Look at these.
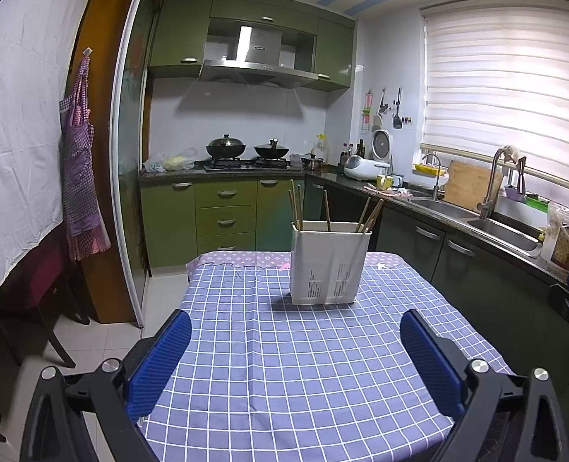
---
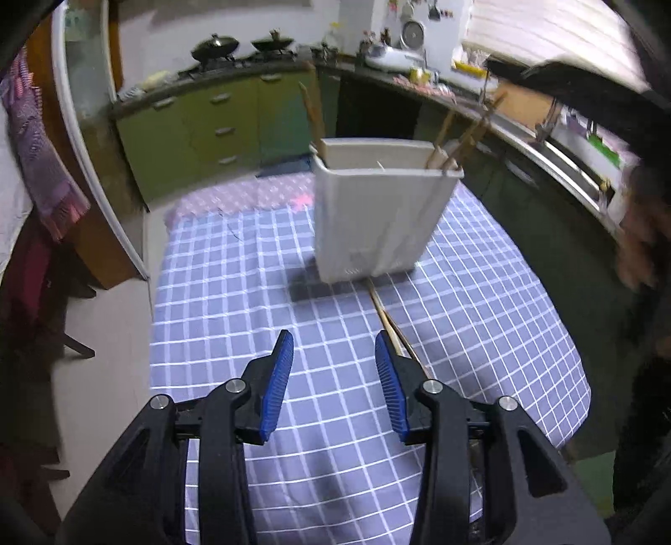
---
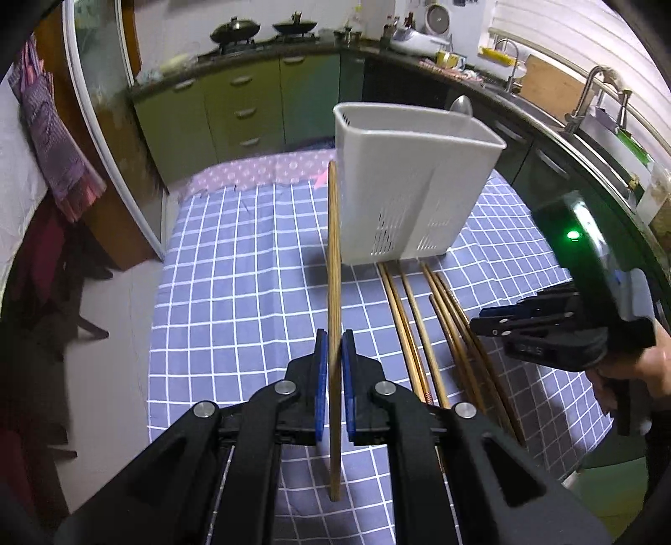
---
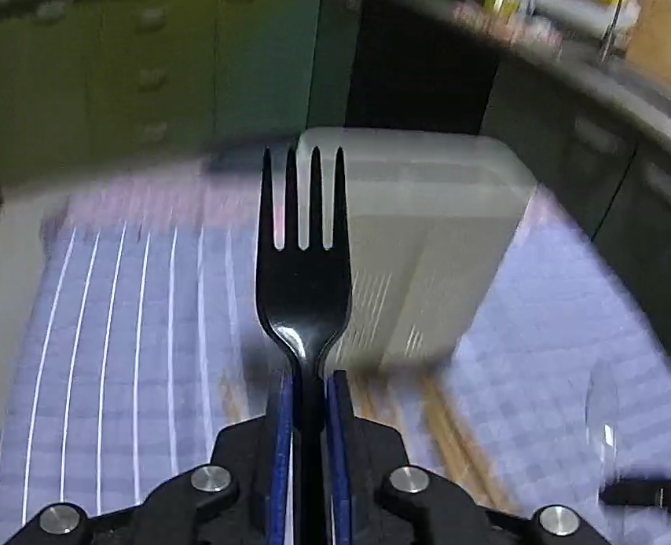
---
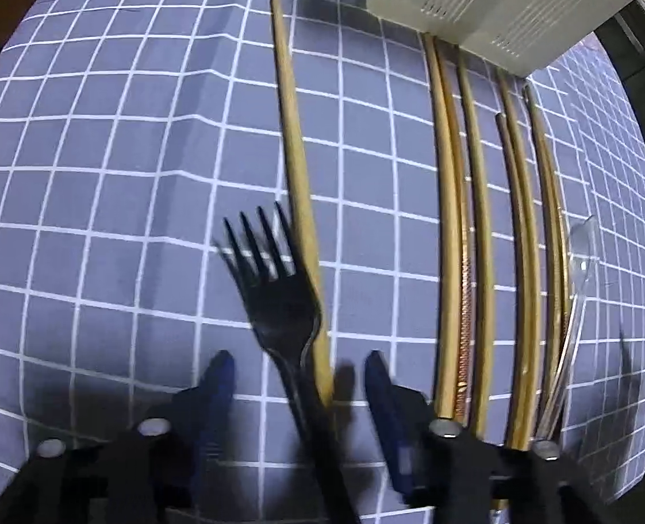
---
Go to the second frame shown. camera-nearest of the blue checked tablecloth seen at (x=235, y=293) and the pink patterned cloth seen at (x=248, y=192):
The blue checked tablecloth.
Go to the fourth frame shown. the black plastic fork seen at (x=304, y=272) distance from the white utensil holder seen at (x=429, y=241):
16.5 cm.
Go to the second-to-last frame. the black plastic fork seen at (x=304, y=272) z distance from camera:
13.7 cm.
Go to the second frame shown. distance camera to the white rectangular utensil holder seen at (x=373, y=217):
24.1 cm.
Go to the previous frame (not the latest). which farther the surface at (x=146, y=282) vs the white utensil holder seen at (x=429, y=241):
The surface at (x=146, y=282).
